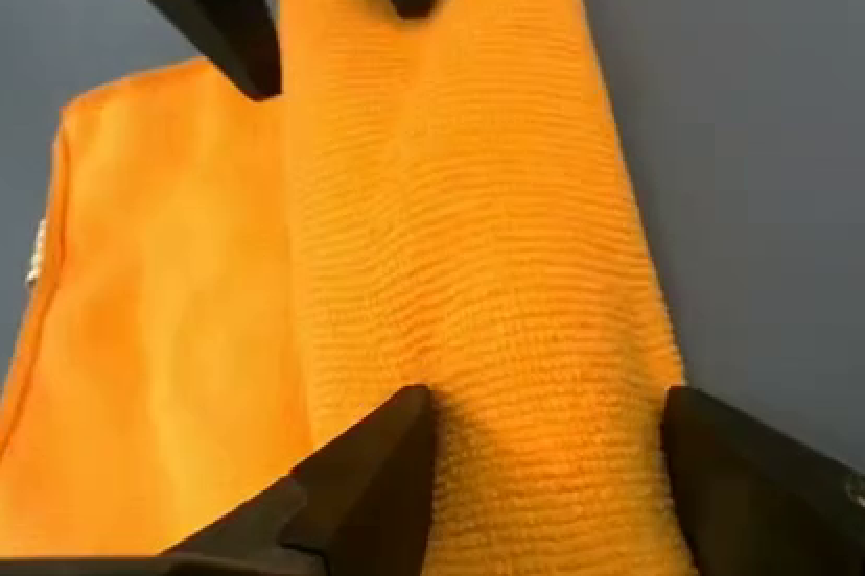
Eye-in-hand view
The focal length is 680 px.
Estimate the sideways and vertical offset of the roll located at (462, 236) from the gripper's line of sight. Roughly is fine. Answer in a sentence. Relative to where the gripper currently aims, the roll lies 14mm to the left and 27mm up.
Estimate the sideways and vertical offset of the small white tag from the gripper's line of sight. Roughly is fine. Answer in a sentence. Relative to where the gripper currently aims, the small white tag lies 142mm to the left and 3mm up.
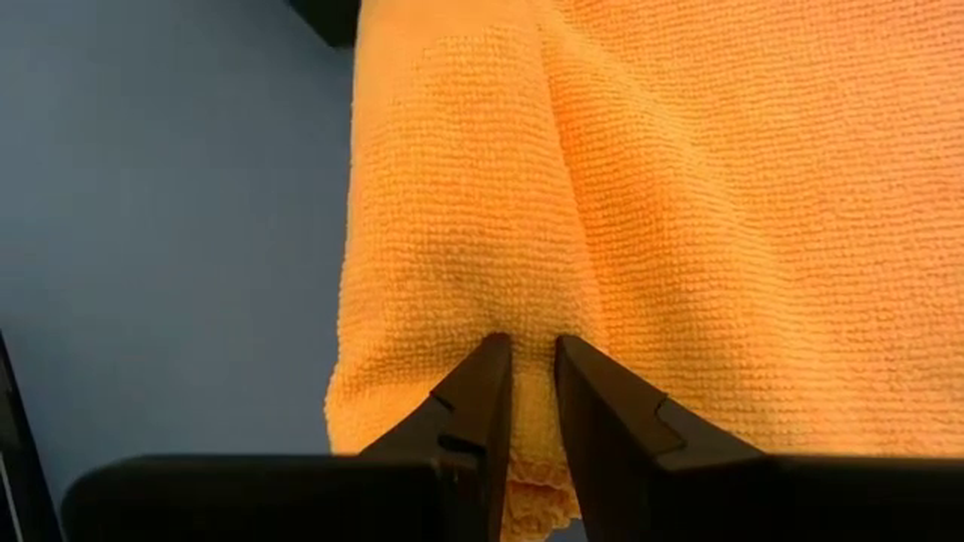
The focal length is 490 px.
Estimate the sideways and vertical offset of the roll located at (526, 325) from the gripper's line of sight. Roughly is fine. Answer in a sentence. Relative to where the gripper currently aims, the roll located at (526, 325) lies 1mm to the left and 8mm up.
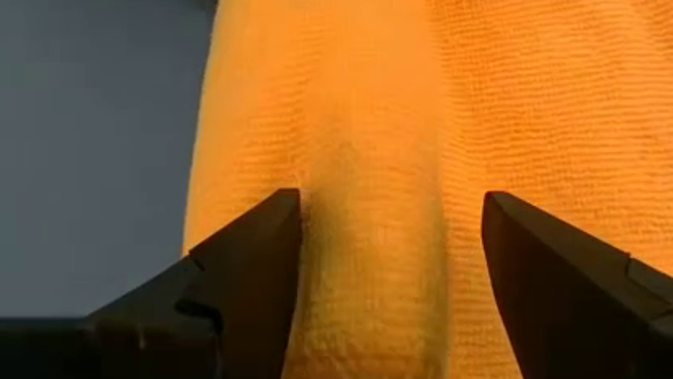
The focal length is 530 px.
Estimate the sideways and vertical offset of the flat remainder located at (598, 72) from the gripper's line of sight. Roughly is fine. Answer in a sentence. Relative to where the gripper currently aims, the flat remainder located at (598, 72) lies 62mm to the right and 17mm up.
